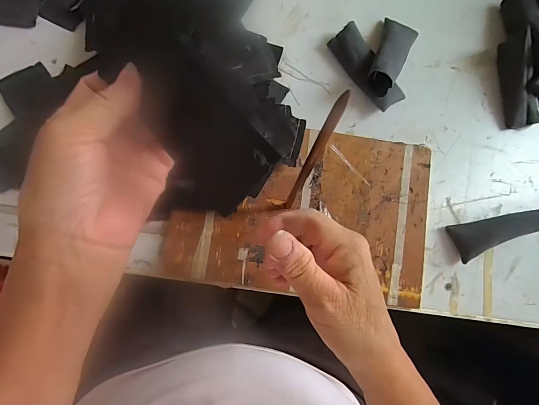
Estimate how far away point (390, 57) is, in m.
0.353
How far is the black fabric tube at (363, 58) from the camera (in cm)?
37.3
